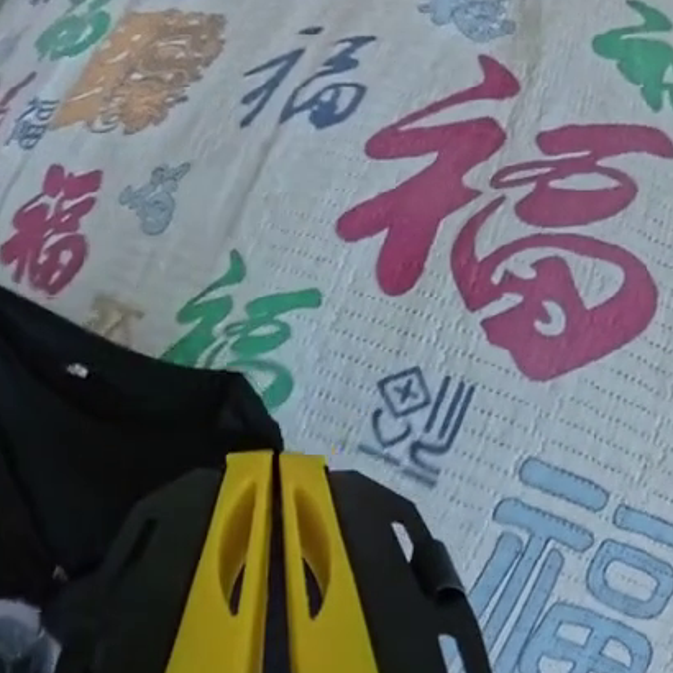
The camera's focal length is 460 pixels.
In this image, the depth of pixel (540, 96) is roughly 0.28 m.
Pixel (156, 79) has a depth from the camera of 0.37 m.
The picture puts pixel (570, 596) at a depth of 0.20 m.
